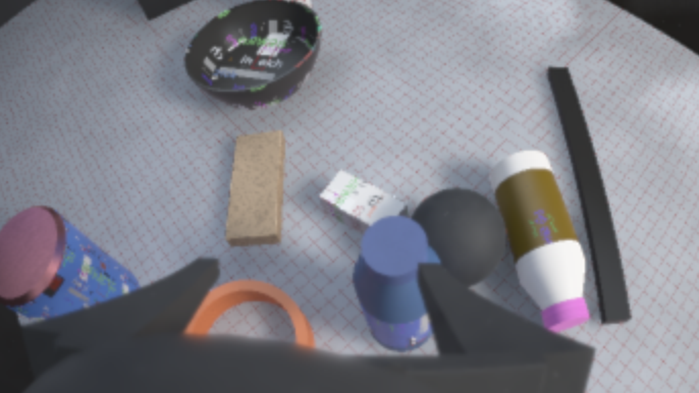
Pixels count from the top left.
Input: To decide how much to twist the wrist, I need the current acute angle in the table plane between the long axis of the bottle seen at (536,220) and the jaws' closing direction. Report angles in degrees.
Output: 83
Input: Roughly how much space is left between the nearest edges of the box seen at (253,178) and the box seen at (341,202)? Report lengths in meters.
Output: 0.034
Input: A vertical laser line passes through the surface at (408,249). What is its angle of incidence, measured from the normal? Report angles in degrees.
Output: 0
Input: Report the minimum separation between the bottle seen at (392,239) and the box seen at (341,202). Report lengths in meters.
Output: 0.031
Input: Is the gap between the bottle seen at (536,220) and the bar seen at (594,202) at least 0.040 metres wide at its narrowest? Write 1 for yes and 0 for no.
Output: 0
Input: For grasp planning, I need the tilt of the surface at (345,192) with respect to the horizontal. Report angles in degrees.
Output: 0
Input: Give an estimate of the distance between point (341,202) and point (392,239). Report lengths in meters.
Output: 0.130
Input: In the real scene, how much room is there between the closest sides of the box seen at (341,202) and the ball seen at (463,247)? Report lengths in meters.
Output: 0.012
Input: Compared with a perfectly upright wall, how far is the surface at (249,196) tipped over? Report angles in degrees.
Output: 90
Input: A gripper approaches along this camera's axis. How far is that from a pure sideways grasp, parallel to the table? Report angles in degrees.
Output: 58
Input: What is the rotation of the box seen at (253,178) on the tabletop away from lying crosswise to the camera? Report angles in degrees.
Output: 88
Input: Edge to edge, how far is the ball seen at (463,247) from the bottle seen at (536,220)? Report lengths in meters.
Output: 0.005
